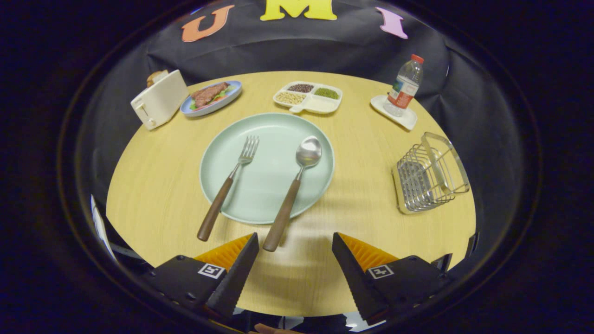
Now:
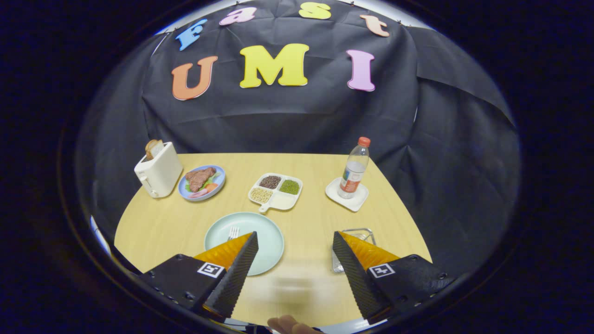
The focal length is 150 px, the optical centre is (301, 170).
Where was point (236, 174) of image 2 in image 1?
[256, 85]
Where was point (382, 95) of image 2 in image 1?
[414, 46]
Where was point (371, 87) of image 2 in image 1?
[404, 36]
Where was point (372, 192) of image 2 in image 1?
[419, 119]
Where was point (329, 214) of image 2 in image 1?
[380, 127]
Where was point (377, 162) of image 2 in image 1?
hidden
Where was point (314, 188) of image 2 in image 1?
[356, 100]
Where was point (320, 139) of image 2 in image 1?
[352, 66]
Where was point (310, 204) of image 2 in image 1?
[355, 114]
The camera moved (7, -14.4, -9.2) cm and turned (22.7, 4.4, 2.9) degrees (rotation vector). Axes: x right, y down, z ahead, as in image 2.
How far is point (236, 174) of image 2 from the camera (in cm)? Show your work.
In image 1: (256, 85)
Lens distortion: too large to triangulate
Depth: about 56.6 cm
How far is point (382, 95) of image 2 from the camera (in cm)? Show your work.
In image 1: (414, 46)
Lens distortion: too large to triangulate
Depth: about 63.6 cm
